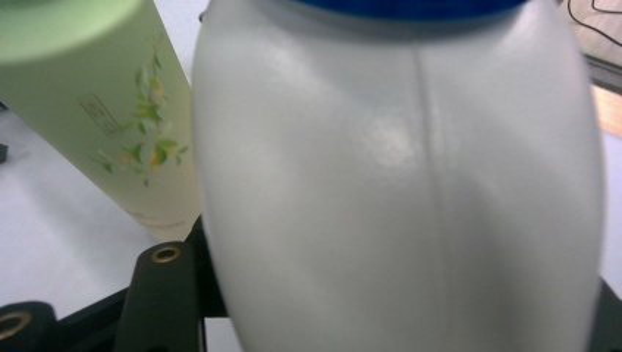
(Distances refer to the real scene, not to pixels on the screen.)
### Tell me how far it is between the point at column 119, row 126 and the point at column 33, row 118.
3.2 centimeters

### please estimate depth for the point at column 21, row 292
24.4 centimeters

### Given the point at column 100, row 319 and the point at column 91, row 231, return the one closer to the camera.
The point at column 100, row 319

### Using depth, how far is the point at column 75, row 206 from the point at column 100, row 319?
28.0 centimeters

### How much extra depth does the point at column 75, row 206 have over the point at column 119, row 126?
13.8 centimeters

